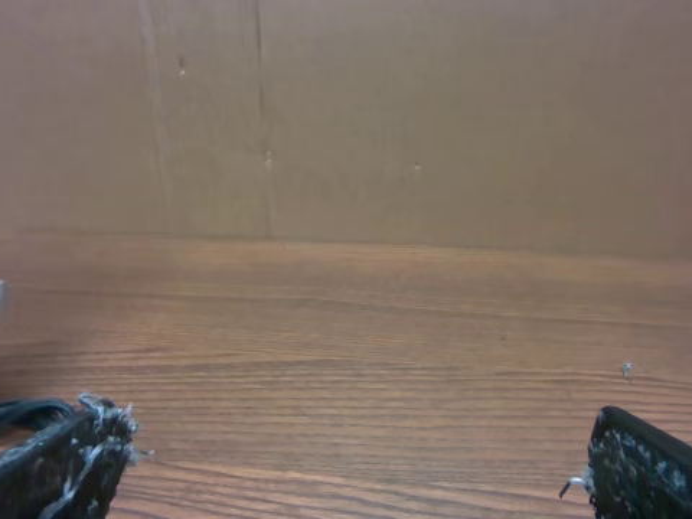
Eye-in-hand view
- measured depth of the brown cardboard wall at (411, 117) (centimeters): 57.0
- 3D distance between point (590, 178) and the brown cardboard wall at (411, 117) (centimeters): 23.8
- depth of point (398, 278) (centimeters): 55.1
- nearer of point (253, 77) and point (639, 376): point (639, 376)
- true distance point (253, 77) to point (398, 278) (centimeters): 30.3
- depth to point (400, 222) (centimeters): 62.9
- point (319, 253) z-depth (centimeters): 61.8
